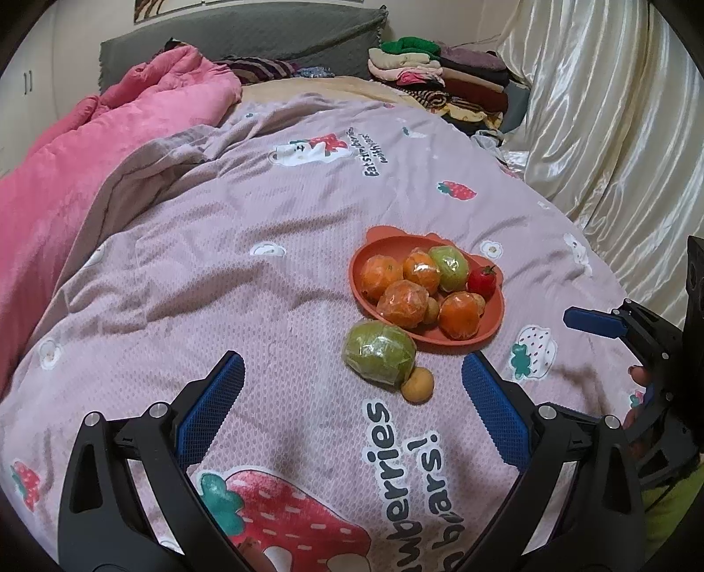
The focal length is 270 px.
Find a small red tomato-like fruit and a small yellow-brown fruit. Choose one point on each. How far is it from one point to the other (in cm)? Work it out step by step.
Small red tomato-like fruit: pixel (483, 282), depth ~ 24.4 cm
Small yellow-brown fruit: pixel (418, 384), depth ~ 18.4 cm
Gap across the image ~ 10.9 cm
Depth gap = 24.4 - 18.4 = 6.0 cm
Straight-line distance = sqrt(gap across the image**2 + depth gap**2) = sqrt(10.9**2 + 6.0**2) = 12.4 cm
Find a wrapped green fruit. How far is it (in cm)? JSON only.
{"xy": [379, 352], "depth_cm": 18.1}
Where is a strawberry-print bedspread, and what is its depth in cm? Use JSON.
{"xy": [264, 308], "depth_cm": 22.7}
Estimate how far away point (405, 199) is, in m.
0.359
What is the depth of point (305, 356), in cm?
19.9
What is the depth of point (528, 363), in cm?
21.5
